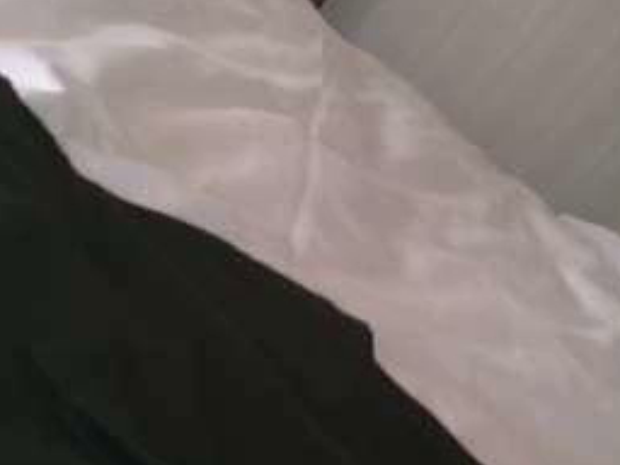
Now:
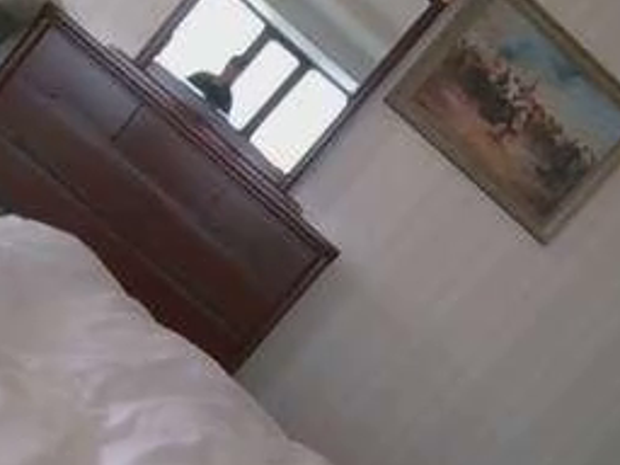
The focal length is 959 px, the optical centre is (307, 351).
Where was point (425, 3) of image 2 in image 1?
out of view
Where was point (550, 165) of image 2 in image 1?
out of view
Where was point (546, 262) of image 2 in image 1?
out of view
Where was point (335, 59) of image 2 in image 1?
out of view
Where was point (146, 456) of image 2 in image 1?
out of view
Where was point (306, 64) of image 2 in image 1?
out of view
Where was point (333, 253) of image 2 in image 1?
out of view
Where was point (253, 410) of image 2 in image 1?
out of view
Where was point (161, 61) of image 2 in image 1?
out of view
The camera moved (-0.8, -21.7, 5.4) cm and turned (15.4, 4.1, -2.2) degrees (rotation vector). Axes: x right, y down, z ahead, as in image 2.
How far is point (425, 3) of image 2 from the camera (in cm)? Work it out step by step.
Match in image 1: out of view, so can't triangulate
Estimated depth ≈ 330.1 cm
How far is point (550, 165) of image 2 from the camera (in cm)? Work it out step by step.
Match in image 1: out of view, so can't triangulate
Estimated depth ≈ 344.7 cm
